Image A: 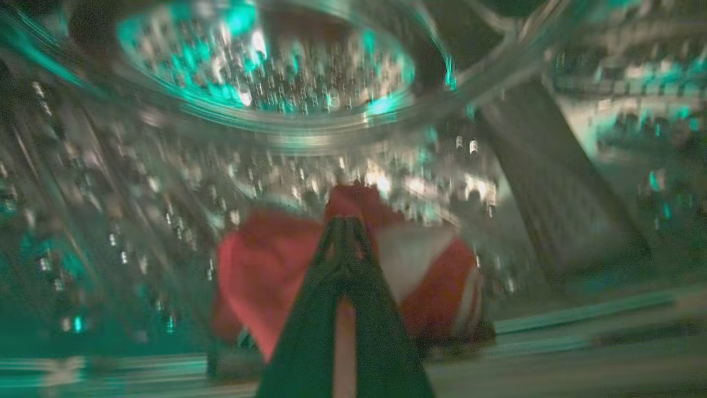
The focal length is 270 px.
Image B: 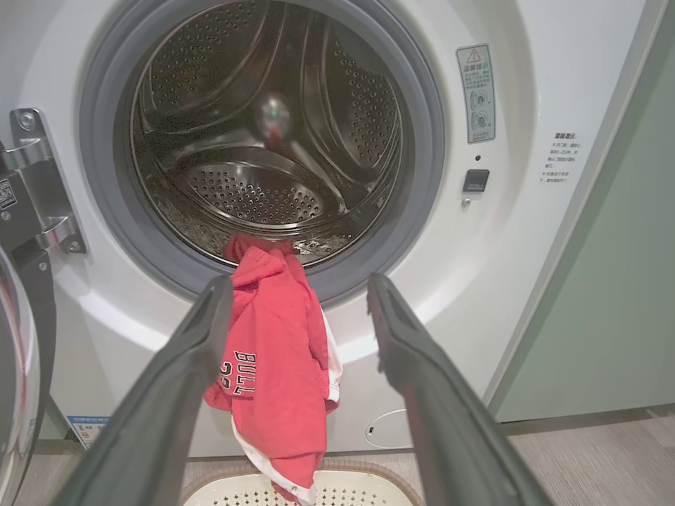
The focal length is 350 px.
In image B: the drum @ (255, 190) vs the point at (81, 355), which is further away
the drum @ (255, 190)
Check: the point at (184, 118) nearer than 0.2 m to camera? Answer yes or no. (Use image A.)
no
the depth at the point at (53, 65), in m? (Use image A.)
0.226 m
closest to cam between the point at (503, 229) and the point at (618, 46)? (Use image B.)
the point at (618, 46)
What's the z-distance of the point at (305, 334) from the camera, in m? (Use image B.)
0.394 m
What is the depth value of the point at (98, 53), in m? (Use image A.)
0.240 m
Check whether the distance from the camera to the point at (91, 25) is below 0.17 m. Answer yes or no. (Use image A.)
no
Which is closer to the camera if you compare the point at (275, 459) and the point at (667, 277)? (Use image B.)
the point at (275, 459)
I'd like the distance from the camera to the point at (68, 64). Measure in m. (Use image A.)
0.233 m
